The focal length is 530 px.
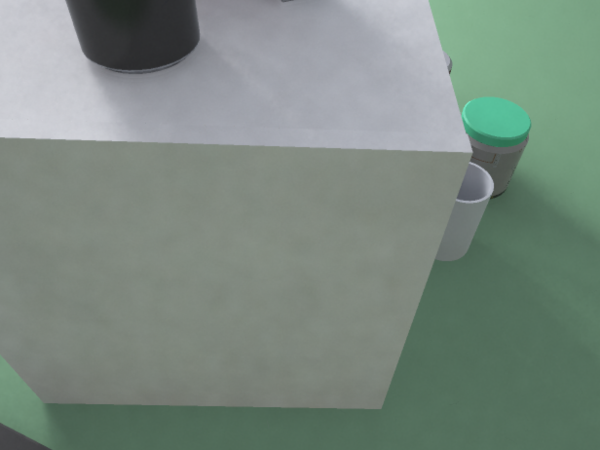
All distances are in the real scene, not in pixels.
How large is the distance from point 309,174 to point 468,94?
2.120 ft

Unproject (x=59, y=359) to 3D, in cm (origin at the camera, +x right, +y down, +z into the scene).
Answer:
(-19.3, 10.9, 43.2)

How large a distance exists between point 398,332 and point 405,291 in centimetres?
5.5

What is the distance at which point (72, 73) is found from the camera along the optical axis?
28.8 cm

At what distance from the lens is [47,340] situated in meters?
0.41

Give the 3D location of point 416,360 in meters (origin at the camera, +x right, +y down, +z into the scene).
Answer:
(0.119, 0.138, 0.535)

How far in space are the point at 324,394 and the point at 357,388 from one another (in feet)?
0.11

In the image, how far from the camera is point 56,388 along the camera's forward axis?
0.47 meters

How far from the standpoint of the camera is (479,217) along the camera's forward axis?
570mm

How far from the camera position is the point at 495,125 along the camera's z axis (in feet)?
2.02

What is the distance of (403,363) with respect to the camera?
0.53m

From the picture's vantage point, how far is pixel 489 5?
40.18 inches

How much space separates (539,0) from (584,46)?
169 mm

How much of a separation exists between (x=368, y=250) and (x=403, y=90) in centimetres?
9.5

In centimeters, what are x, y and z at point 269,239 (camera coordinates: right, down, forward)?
(-1.8, 0.8, 30.8)

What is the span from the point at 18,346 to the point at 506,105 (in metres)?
0.57

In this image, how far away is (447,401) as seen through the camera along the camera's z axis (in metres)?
0.51

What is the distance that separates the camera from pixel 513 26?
97.0cm
